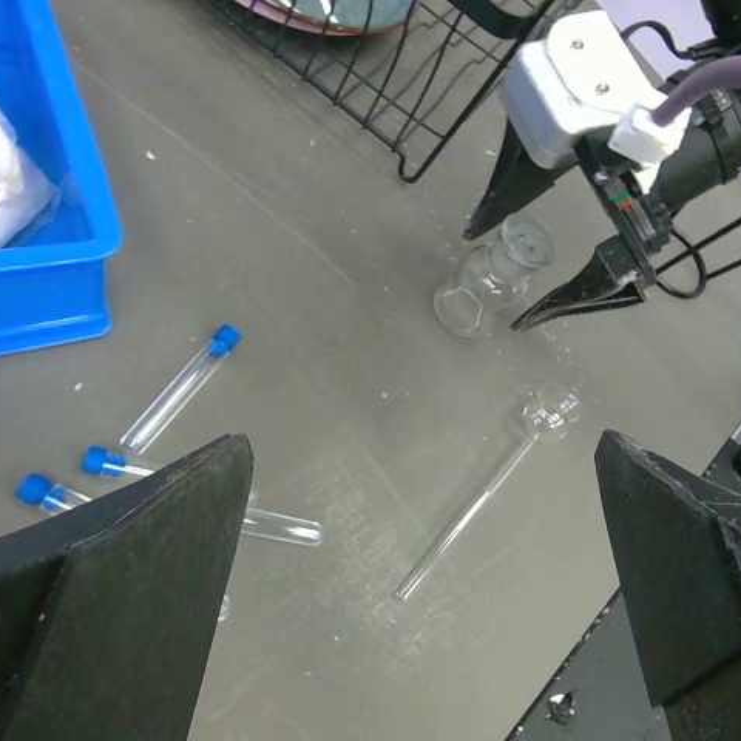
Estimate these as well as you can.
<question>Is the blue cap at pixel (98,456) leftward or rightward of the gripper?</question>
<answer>I'm going with left.</answer>
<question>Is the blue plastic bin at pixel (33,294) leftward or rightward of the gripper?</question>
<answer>I'm going with left.</answer>
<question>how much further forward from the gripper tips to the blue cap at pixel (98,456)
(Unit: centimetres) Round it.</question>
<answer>Around 7 cm forward.</answer>
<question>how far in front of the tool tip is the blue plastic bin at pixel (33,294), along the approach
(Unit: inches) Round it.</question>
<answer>4 in more.</answer>
